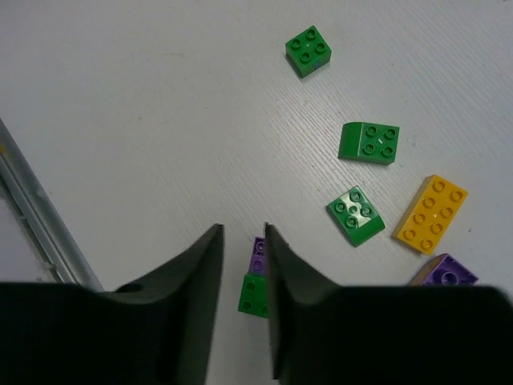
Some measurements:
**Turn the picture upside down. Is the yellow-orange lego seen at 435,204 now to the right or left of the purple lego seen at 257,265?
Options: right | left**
left

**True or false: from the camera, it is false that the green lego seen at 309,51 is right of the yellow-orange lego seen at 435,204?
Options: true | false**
true

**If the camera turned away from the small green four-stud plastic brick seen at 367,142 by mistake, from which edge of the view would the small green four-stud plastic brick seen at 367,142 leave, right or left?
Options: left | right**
right

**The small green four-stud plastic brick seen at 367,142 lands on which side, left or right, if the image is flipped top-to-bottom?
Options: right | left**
right

